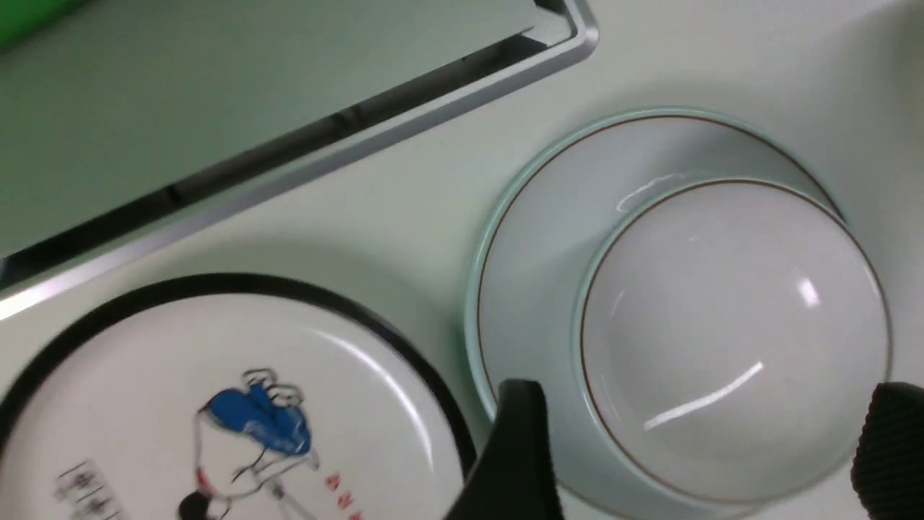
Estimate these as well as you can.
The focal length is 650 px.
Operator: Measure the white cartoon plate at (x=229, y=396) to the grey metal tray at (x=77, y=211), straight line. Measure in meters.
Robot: The grey metal tray at (x=77, y=211) lies at a distance from the white cartoon plate at (x=229, y=396) of about 0.094 m.
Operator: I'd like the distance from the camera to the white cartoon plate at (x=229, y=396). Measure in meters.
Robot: Measured from the camera, the white cartoon plate at (x=229, y=396) is 0.259 m away.
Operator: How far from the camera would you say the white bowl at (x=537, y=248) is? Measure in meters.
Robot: From where the picture was taken, the white bowl at (x=537, y=248) is about 0.273 m away.
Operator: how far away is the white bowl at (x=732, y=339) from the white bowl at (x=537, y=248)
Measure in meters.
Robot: The straight-line distance between the white bowl at (x=537, y=248) and the white bowl at (x=732, y=339) is 0.095 m.
